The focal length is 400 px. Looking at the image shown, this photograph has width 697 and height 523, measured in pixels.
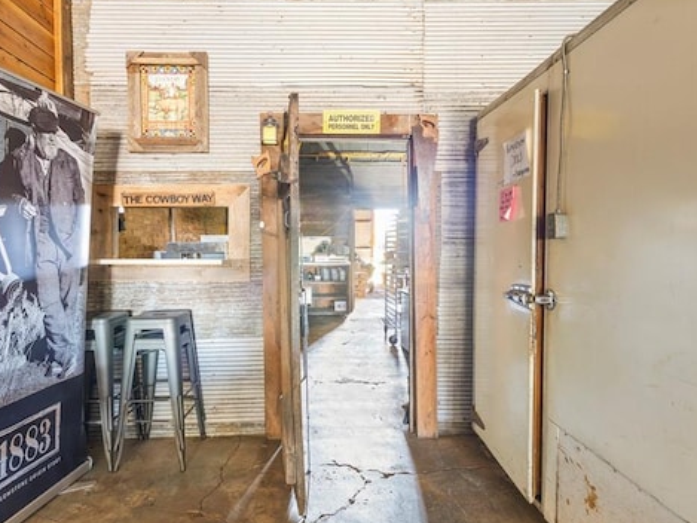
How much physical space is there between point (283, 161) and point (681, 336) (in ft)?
5.53

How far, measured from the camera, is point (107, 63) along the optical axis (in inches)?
94.2

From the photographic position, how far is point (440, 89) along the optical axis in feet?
8.54

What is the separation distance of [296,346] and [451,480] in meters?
1.18

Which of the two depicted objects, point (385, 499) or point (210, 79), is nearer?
point (385, 499)

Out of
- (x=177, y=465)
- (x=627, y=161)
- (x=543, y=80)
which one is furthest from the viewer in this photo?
(x=177, y=465)

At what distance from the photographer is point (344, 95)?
2544 mm

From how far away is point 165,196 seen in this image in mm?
2439

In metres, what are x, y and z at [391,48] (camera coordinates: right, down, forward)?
(0.27, -1.39, 2.57)

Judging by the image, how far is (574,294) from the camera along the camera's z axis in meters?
1.57

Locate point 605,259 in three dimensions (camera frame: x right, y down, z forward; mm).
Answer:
(867, -9, 1412)

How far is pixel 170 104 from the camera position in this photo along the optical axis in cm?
241

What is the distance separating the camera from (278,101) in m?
2.50

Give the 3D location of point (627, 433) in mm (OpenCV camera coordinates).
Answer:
(878, 543, 1332)

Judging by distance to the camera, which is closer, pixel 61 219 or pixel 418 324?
pixel 61 219

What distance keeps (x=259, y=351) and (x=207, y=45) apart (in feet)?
6.56

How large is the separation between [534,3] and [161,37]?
2.41 m

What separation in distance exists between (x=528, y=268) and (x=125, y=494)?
2253mm

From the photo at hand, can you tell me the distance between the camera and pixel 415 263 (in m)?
2.57

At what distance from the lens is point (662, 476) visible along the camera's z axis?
121cm

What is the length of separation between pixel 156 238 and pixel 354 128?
65.4 inches

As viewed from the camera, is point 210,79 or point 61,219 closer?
point 61,219

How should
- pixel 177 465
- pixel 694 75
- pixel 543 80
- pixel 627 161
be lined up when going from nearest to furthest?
1. pixel 694 75
2. pixel 627 161
3. pixel 543 80
4. pixel 177 465
